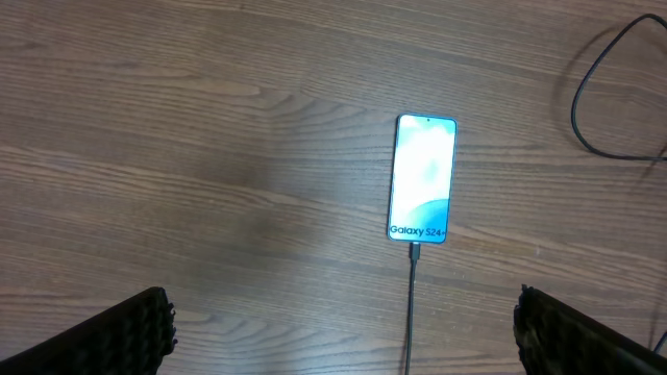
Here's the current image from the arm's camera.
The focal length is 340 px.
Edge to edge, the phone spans 2.9 inches.
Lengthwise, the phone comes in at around 6.2 inches.
